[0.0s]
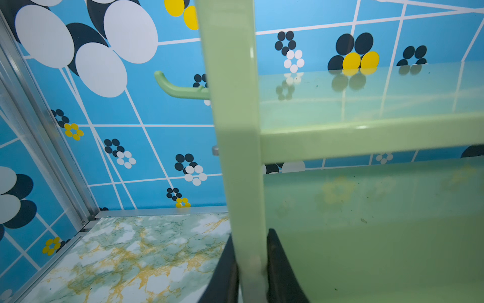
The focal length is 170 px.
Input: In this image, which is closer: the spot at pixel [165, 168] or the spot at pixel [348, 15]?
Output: The spot at pixel [348, 15].
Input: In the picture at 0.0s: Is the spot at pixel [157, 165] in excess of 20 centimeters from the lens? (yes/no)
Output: Yes.
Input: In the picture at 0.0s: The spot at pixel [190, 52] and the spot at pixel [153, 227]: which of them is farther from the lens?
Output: The spot at pixel [153, 227].
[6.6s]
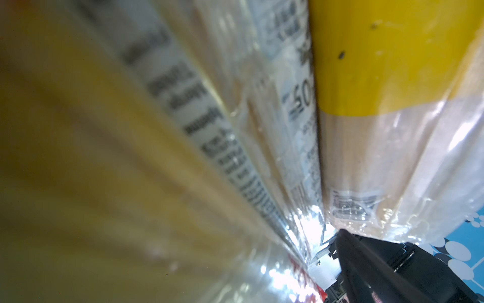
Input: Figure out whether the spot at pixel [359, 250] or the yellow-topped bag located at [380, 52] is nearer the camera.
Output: The yellow-topped bag located at [380, 52].
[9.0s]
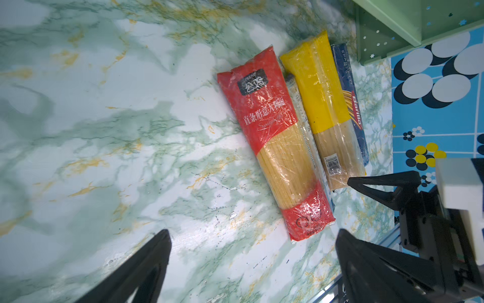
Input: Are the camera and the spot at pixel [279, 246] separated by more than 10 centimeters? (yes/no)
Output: Yes.
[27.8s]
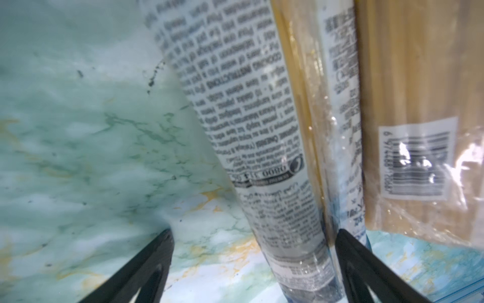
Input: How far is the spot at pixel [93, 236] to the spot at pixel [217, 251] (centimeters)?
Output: 6.6 centimeters.
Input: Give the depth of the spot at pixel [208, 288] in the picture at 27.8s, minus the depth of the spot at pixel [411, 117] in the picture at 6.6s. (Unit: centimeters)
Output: 5.4 centimeters.
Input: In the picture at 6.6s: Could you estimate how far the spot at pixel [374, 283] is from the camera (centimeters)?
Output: 6.6 centimeters.
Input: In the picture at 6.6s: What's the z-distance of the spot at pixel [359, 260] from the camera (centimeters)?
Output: 7.4 centimeters.
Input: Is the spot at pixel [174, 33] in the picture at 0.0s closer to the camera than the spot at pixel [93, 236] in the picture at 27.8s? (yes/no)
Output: No.
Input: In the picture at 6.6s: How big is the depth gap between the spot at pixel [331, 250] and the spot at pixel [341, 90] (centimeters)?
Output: 25.9 centimeters.
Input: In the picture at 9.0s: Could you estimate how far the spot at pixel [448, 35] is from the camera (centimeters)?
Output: 32.5 centimeters.
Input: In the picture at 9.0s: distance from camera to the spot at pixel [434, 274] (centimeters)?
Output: 14.9 centimeters.
